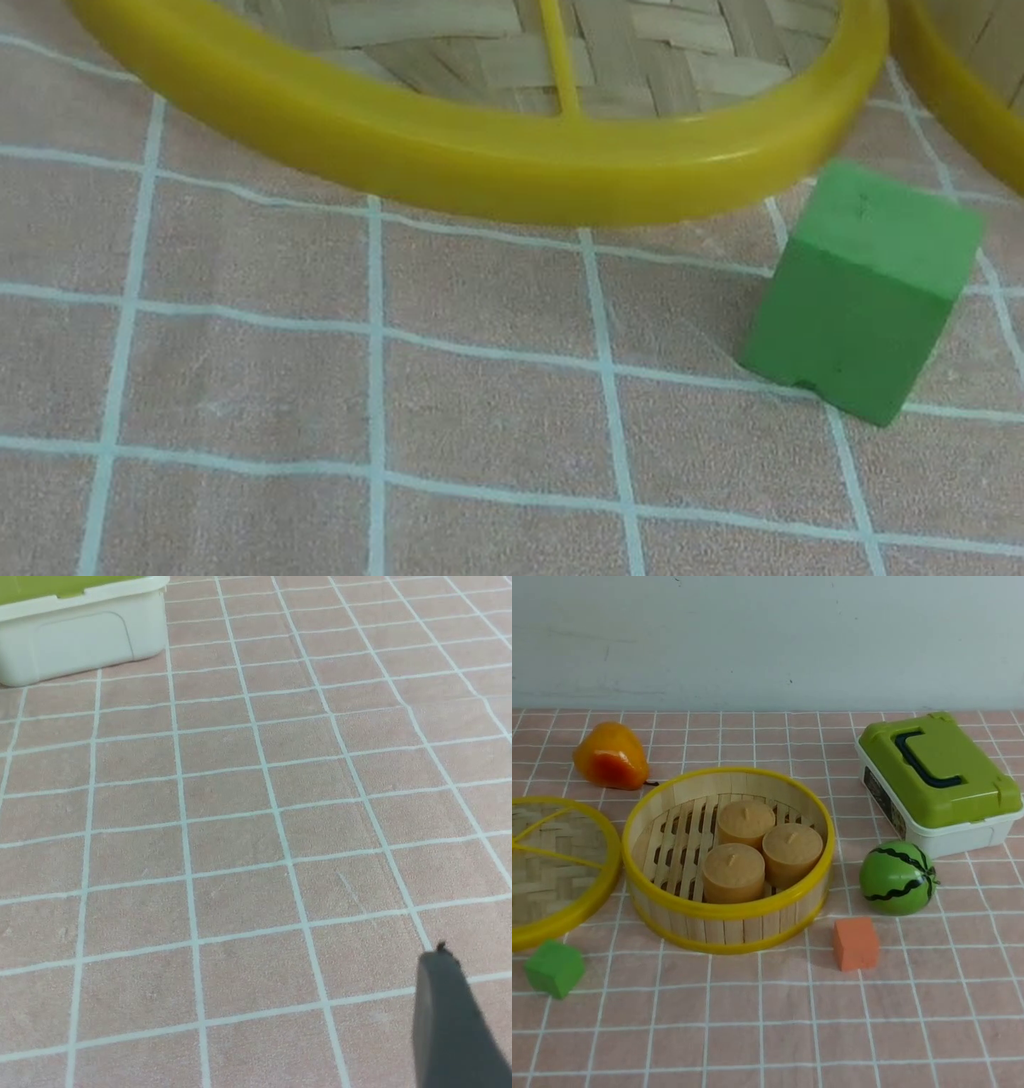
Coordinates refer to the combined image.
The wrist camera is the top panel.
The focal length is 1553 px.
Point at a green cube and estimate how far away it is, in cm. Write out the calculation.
Location: (860, 293)
Opposite edges: (817, 394), (910, 188)
Apparent size = sqrt((910 - 817)^2 + (394 - 188)^2) = 226 px
Real size: about 4.2 cm
Distance = focal length * real size / apparent size = 1553 * 4.2 / 226 = 28.9 cm
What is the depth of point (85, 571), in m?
0.233
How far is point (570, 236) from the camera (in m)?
0.314
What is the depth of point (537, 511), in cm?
26.1
